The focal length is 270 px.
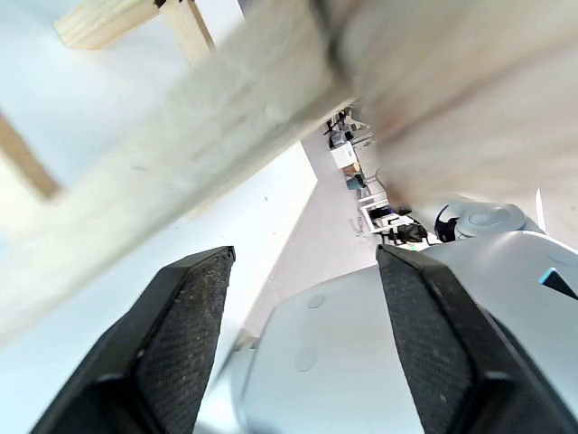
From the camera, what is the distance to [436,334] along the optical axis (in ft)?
0.20

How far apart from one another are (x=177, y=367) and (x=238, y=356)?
265 millimetres

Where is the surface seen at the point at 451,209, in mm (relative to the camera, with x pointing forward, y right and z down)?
(390, 219, -36)

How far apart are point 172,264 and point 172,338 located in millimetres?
21

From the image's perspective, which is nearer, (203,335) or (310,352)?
(203,335)

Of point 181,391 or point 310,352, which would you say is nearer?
point 181,391

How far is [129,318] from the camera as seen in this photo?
60 millimetres

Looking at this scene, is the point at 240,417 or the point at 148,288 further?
the point at 240,417

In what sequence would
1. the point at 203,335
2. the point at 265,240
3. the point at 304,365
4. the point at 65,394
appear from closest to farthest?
the point at 65,394, the point at 203,335, the point at 304,365, the point at 265,240

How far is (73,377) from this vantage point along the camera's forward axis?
5.6 cm

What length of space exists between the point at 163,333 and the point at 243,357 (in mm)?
266

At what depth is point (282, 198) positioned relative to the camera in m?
0.55

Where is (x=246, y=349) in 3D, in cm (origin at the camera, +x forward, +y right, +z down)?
(31.1, -5.8, 13.0)

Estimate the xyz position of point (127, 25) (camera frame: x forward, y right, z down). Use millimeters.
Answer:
(241, -150, -185)

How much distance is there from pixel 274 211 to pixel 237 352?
0.26m

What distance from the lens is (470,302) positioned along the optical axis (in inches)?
2.46

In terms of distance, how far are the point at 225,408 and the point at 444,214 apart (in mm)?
372

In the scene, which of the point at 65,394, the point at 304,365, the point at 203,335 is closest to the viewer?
the point at 65,394

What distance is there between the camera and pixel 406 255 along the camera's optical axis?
83 millimetres

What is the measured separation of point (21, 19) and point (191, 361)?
1.042 ft

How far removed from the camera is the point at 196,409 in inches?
2.90

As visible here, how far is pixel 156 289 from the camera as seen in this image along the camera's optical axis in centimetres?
6.7

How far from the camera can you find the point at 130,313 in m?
0.06
